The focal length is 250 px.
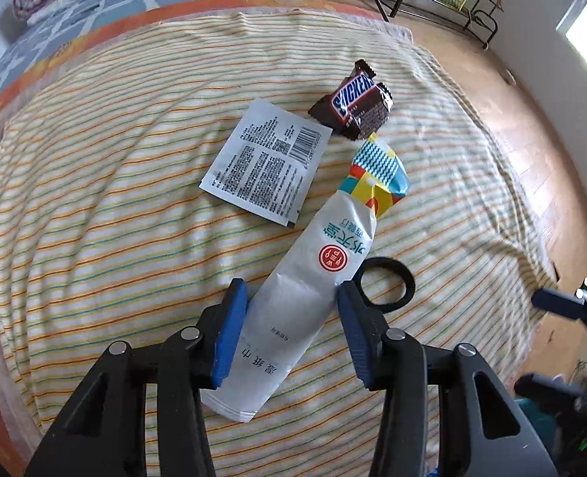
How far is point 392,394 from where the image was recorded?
5.4cm

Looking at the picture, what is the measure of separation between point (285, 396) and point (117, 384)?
9.0cm

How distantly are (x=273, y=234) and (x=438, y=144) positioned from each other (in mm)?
182

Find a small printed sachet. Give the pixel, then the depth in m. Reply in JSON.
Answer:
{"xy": [267, 166], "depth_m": 0.145}

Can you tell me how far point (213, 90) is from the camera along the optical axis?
0.16 m

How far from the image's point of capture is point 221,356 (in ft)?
0.24

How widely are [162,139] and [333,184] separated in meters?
0.12

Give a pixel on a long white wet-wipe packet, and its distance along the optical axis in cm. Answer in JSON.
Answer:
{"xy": [289, 312], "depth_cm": 11.7}

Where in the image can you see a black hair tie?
(385, 281)

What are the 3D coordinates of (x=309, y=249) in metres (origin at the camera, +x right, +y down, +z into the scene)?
(0.008, 0.006, 0.125)

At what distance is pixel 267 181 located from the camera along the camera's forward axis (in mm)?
143

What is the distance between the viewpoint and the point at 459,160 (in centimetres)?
20.1

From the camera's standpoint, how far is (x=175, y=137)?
0.14 meters

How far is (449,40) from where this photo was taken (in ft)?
3.69

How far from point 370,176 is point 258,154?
0.07 meters

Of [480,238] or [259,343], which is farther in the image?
[480,238]

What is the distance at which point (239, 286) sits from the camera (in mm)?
111

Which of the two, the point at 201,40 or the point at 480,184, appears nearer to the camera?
the point at 201,40

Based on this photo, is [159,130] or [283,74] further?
[283,74]

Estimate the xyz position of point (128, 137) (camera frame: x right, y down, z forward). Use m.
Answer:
(-0.114, -0.068, 0.135)
